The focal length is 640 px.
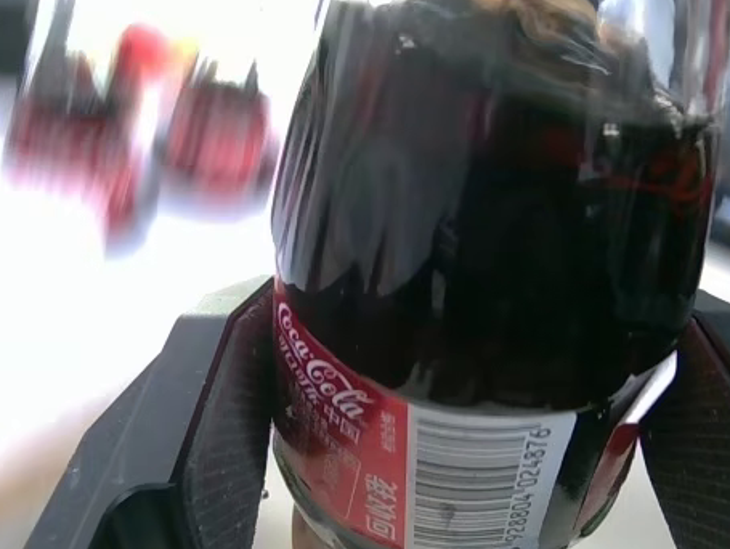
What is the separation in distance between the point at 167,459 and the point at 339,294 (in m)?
0.023

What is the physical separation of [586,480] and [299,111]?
54 millimetres

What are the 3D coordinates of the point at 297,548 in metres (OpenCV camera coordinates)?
(-0.010, 0.041, 0.098)

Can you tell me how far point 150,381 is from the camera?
0.070m

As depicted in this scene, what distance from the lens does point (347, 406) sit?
0.070 meters

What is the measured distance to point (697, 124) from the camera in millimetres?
62

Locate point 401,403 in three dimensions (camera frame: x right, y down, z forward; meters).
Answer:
(0.004, 0.013, 0.065)

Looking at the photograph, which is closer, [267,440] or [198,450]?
[198,450]

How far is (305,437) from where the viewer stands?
7.8 cm

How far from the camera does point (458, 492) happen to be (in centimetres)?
7.0

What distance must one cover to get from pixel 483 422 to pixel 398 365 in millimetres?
10

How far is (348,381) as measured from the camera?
6.8 cm

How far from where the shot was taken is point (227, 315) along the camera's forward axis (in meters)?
0.079

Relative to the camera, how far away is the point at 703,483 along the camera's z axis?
0.071m

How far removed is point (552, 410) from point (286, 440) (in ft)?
0.115

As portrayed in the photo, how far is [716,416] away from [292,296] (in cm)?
4.9

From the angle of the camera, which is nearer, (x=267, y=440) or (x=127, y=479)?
(x=127, y=479)

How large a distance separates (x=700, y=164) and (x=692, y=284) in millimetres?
13

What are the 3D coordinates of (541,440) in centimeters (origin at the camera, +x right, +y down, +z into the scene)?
(1.8, 1.7, 6.6)

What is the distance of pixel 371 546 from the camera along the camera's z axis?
0.079 m
